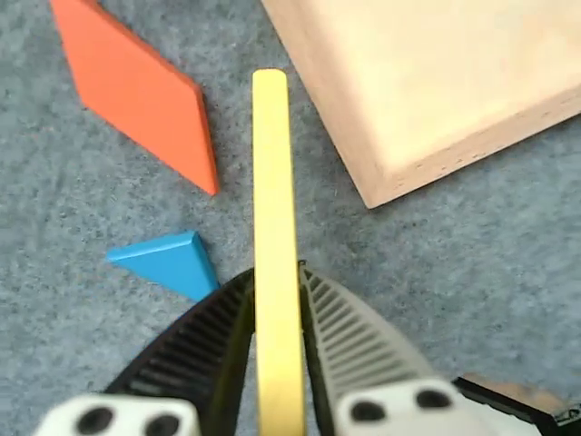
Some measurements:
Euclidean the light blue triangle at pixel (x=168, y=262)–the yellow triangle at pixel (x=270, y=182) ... 6.6 centimeters
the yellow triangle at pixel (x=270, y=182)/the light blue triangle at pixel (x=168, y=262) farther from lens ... the light blue triangle
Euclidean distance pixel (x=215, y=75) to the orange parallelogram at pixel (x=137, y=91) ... 2.4 centimeters
